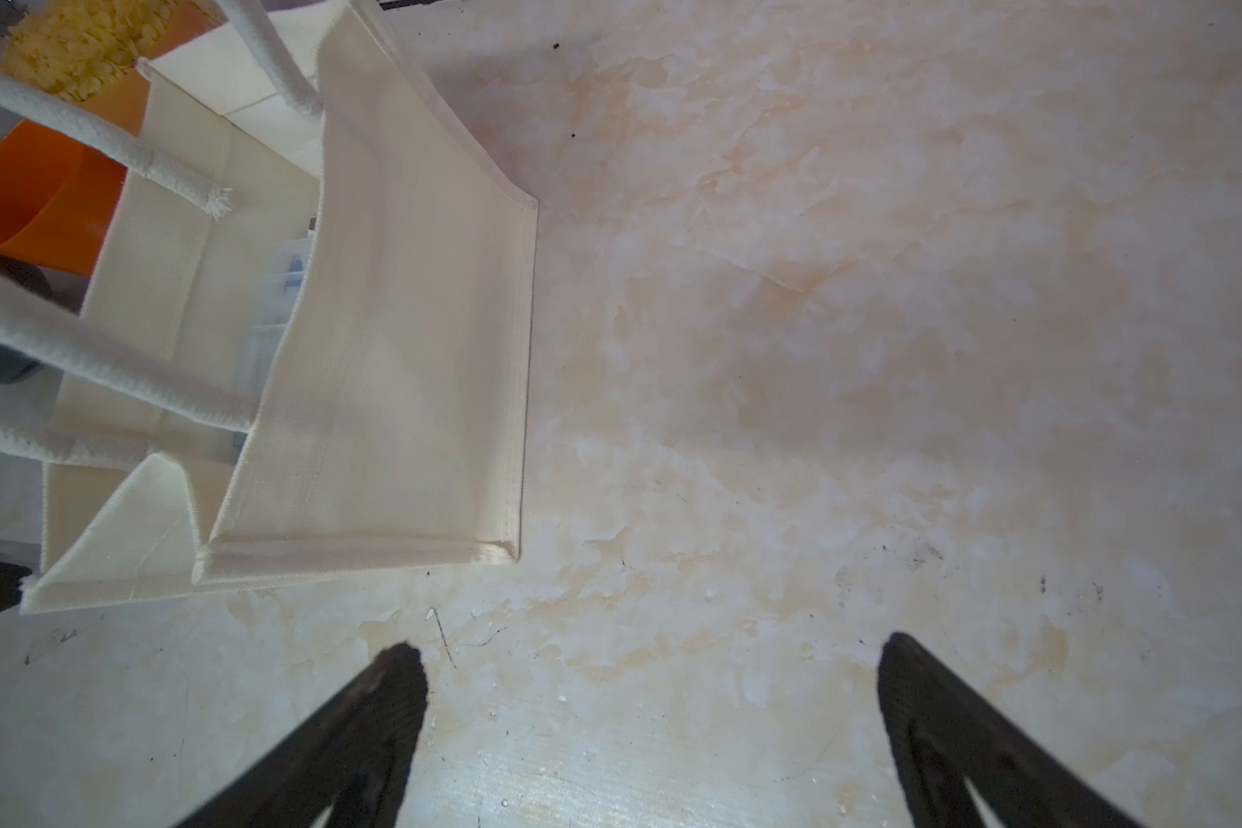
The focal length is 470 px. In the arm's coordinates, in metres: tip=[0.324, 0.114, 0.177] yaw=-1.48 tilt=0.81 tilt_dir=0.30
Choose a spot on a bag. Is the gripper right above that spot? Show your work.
Bag: pixel (373, 476)
Spot straight below the gripper: (722, 613)
Offset right in the image ≈ -0.142 m
Offset up in the image ≈ 0.054 m
Image right, in the arm's axes = (cos(yaw), sin(yaw)) = (cos(-1.48), sin(-1.48)) = (0.091, -0.996)
Image up, in the arm's axes = (-sin(yaw), cos(yaw)) = (0.996, 0.091)
Move = offset right * image right + offset up * image up = -0.142 * (0.091, -0.996) + 0.054 * (0.996, 0.091) = (0.041, 0.146) m
New position = tip + move = (0.324, 0.114) + (0.041, 0.146) = (0.365, 0.260) m
Distance to move = sqrt(0.041^2 + 0.146^2) = 0.152 m
Lined up (within 0.02 m)? 0.152 >= 0.02, so no
